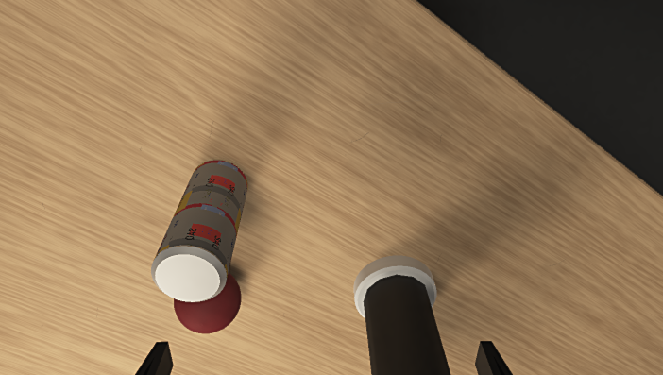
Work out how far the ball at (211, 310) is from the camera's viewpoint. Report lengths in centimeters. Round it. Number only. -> 45
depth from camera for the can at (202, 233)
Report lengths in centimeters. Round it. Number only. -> 34
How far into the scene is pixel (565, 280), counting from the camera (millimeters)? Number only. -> 531
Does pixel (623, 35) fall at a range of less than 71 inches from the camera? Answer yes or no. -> Yes
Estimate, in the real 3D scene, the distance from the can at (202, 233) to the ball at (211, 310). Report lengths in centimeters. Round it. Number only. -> 14
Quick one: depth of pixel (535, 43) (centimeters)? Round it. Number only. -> 123
